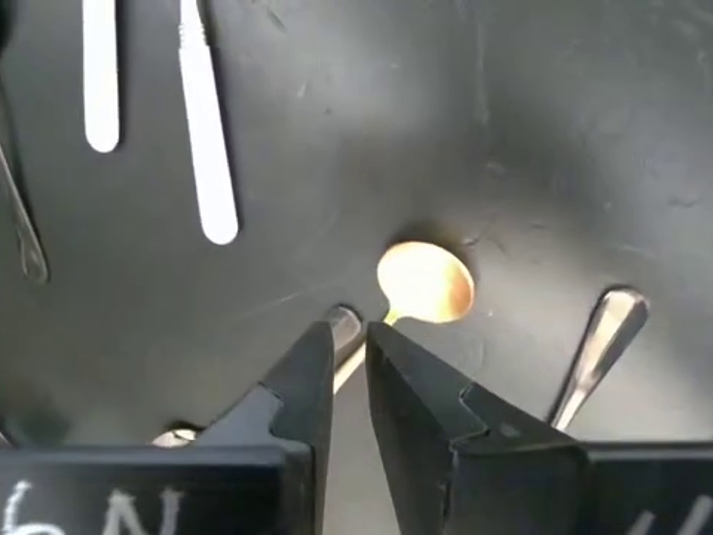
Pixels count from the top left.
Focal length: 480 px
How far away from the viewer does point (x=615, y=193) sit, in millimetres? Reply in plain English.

It's 182 mm away.

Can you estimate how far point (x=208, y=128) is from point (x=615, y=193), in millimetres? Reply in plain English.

I'd say 162 mm.

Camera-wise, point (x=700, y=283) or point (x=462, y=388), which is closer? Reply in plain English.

The nearer one is point (x=462, y=388).

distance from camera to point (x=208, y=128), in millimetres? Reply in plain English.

Close to 203 mm.

